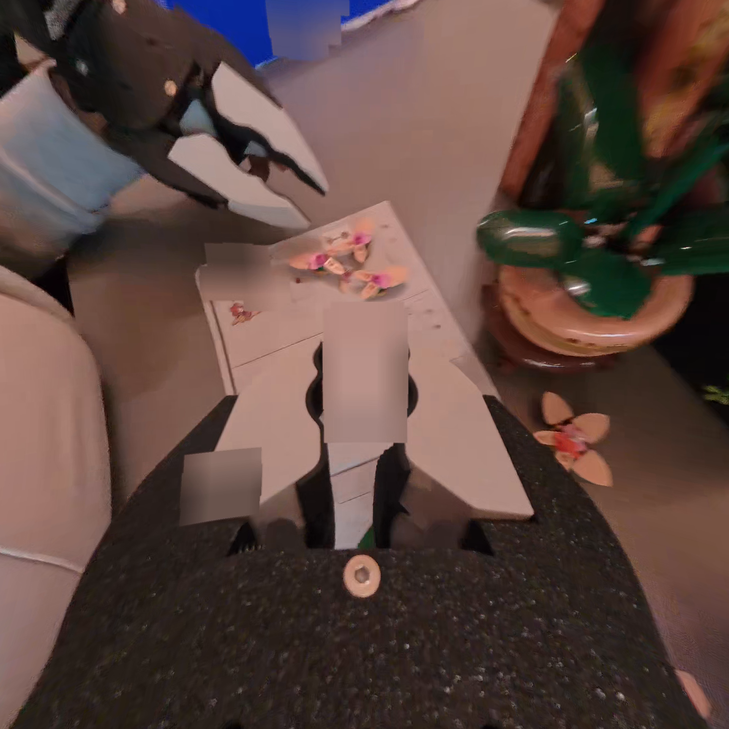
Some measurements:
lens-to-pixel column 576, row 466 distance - 17.7 cm
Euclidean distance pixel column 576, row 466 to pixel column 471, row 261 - 15.9 cm
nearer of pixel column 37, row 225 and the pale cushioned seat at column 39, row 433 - the pale cushioned seat at column 39, row 433
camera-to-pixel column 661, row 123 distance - 14.4 cm
